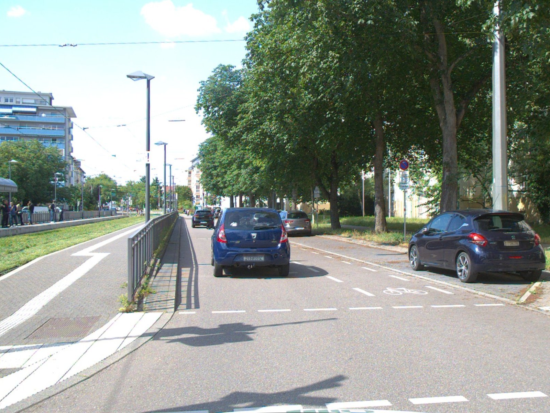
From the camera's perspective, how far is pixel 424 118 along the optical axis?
2299 cm

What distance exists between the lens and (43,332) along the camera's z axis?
22.2 ft

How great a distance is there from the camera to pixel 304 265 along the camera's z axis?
49.5ft

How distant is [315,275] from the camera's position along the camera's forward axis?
41.4 feet

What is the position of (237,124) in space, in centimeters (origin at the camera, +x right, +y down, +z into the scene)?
(-227, -475, 3392)

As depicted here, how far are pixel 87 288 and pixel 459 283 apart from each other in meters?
7.02

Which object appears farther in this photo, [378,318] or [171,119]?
[171,119]

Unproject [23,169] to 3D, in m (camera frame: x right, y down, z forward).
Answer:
(-36.07, -5.12, 81.52)

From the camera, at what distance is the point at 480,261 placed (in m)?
10.9

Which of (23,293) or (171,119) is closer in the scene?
(23,293)

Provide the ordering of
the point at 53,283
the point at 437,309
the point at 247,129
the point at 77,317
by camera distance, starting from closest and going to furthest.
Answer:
the point at 77,317 → the point at 437,309 → the point at 53,283 → the point at 247,129

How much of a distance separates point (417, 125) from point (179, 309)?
70.2 ft

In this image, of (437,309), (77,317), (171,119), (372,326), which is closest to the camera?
(372,326)

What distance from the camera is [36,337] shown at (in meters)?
6.55

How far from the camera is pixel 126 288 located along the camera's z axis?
9.67 metres

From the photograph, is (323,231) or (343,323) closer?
(343,323)

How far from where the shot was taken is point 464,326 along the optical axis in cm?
708

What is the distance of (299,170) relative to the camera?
33352mm

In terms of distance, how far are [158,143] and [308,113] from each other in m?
8.31

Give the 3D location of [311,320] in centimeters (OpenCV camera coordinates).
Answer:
(48, 145, 736)

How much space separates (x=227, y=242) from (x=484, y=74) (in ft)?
43.9

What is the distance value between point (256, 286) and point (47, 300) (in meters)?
3.78

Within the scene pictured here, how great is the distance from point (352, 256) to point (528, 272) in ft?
22.6
